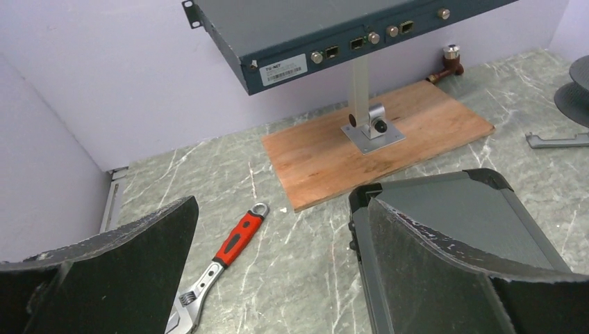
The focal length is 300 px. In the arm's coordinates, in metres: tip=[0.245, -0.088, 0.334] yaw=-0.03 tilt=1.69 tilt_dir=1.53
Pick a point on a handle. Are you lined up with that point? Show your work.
Handle: at (239, 236)
Where the gripper would land if it went straight down: below the image
Gap right in the image ≈ -0.127 m
Gap up in the image ≈ 0.185 m
Image right, in the arm's axes = (cos(yaw), sin(yaw)) = (cos(-0.03), sin(-0.03)) = (1.000, -0.030)
Image up, in the arm's axes = (-sin(yaw), cos(yaw)) = (0.030, 1.000)
Move = gap right × image right + gap up × image up = -0.127 × (1.000, -0.030) + 0.185 × (0.030, 1.000) = (-0.121, 0.189) m
Goal = tip + move = (0.245, -0.088) + (-0.121, 0.189) = (0.124, 0.101) m
Distance to move = √((-0.121)² + 0.189²) = 0.224 m
Lined up (within 0.02 m)? 0.224 ≥ 0.02, so no
